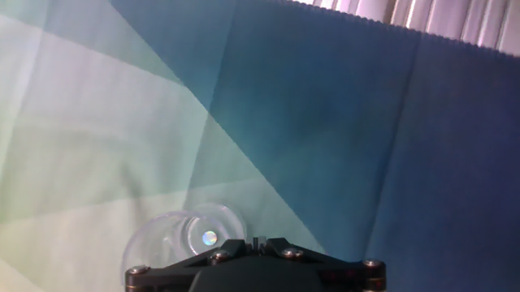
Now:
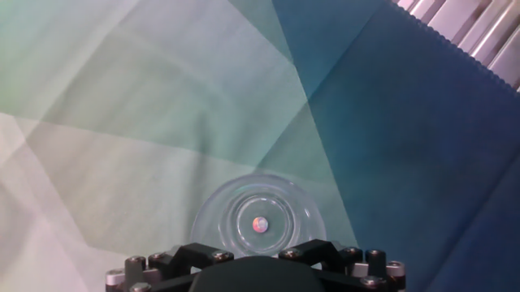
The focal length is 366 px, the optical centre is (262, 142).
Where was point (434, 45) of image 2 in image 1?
[300, 14]
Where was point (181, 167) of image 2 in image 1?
[123, 216]
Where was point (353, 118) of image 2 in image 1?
[254, 111]
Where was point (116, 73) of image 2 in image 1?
[34, 158]
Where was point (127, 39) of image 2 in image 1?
[31, 124]
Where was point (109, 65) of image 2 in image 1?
[25, 153]
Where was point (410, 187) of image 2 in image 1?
[327, 152]
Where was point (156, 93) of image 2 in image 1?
[75, 161]
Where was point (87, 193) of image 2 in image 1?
[53, 271]
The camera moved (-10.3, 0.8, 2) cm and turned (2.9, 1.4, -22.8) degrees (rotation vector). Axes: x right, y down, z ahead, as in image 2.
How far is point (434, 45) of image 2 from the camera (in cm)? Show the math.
In image 1: (300, 14)
Lens distortion: small
Corrected for the turn = (300, 14) rotated by (-2.9, -1.4, 22.8) degrees = (333, 57)
Shift in x = 333 - 434 = -101 px
Pixels from centre = 333 - 262 = 71 px
Depth = (focal length * move right - pixels from centre * move ahead) / shift = (366 * (-10.3) - 71 * 2) / (-101) = (-3769.8 - 142) / (-101) = -3911.8 / (-101) = 38.7 cm
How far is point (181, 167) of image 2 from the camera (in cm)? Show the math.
In image 1: (123, 216)
Lens distortion: small
Corrected for the turn = (123, 216) rotated by (-2.9, -1.4, 22.8) degrees = (90, 173)
Shift in x = 90 - 181 = -91 px
Pixels from centre = 90 - 262 = -172 px
Depth = (focal length * move right - pixels from centre * move ahead) / shift = (366 * (-10.3) - (-172) * 2) / (-91) = (-3769.8 - (-344)) / (-91) = -3425.8 / (-91) = 37.6 cm
